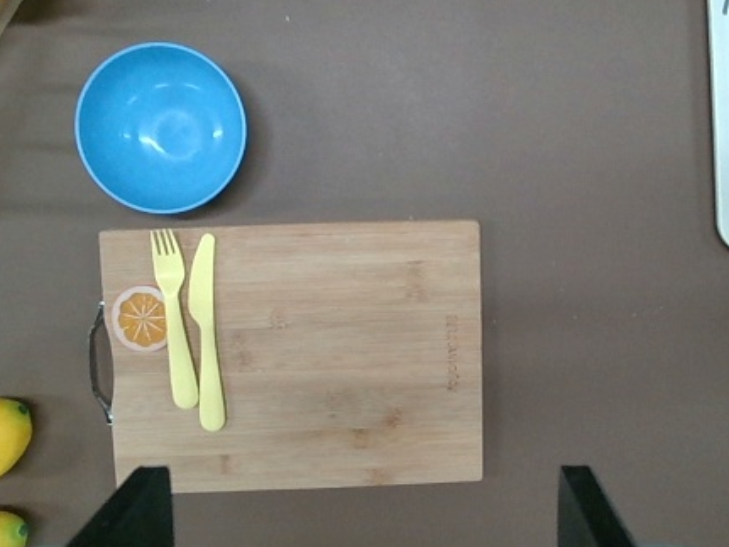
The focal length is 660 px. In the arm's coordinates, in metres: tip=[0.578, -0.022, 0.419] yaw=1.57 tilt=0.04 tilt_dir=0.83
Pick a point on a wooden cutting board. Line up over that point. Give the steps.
Wooden cutting board: pixel (335, 344)
Where the gripper would land: (382, 250)
Error right in the picture ≈ -0.043 m
Error up in the picture ≈ -0.081 m
Picture right, in the arm's axes = (cos(yaw), sin(yaw)) = (cos(1.57), sin(1.57)) = (0.001, 1.000)
Picture up, in the arm's axes = (-sin(yaw), cos(yaw)) = (-1.000, 0.001)
Move = error right × picture right + error up × picture up = -0.043 × (0.001, 1.000) + (-0.081) × (-1.000, 0.001) = (0.081, -0.043) m
Goal = tip + move = (0.578, -0.022) + (0.081, -0.043) = (0.659, -0.065) m
Length of the move = √(0.081² + (-0.043)²) = 0.092 m
Lined up already (within 0.02 m)? 0.092 ≥ 0.02, so no
